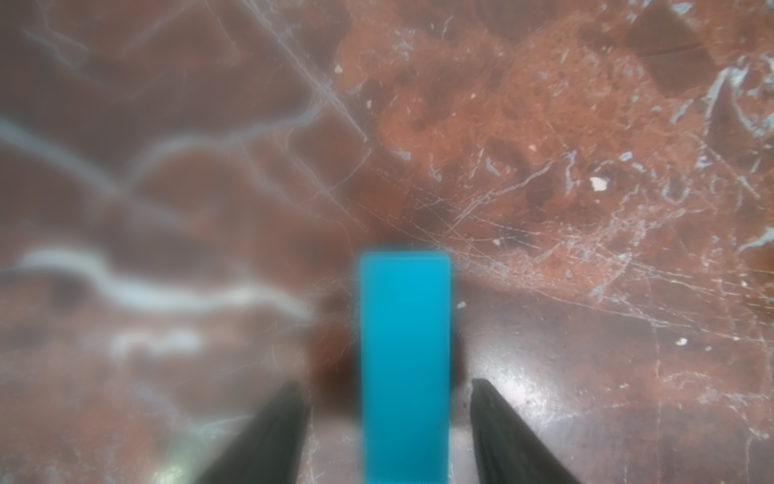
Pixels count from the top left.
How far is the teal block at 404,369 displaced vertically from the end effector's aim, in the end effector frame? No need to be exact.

13 mm up

